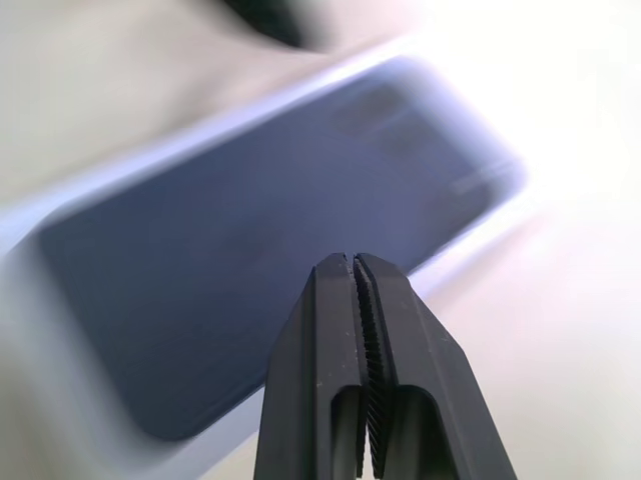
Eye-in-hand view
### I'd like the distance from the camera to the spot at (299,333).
68 mm

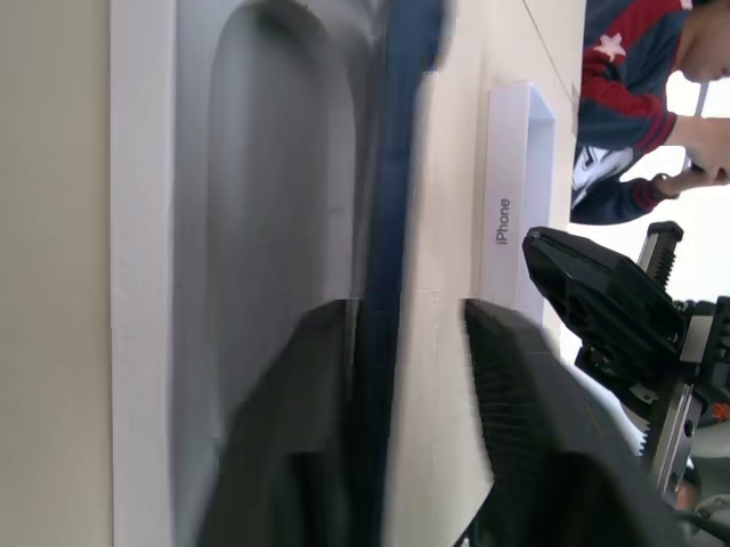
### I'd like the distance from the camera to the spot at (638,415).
175 mm

